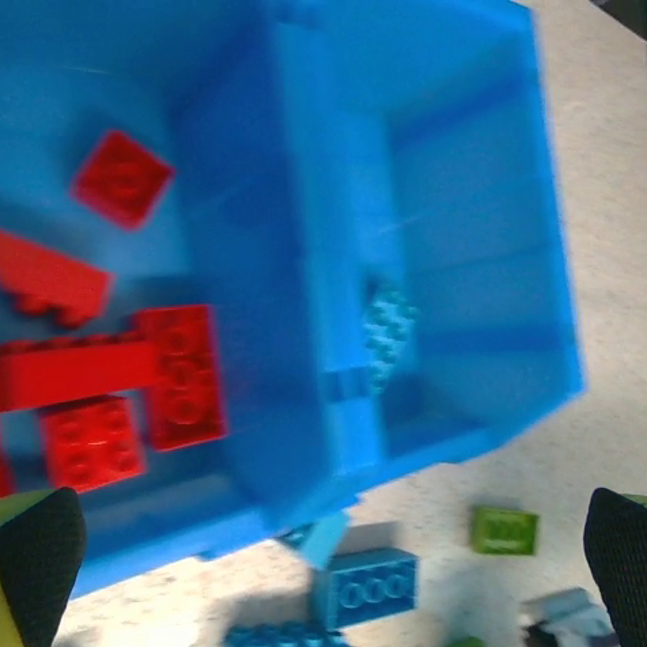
<question>From the camera's view, is it false that the green brick at (500, 530) is to the right of the gripper?
A: no
B: yes</question>
<answer>A</answer>
<question>If the green brick at (500, 530)'s image x-coordinate (increasing rightward) were mistakenly reported using the blue brick at (362, 587)'s, would the value be too large or too small?
A: too large
B: too small</question>
<answer>B</answer>
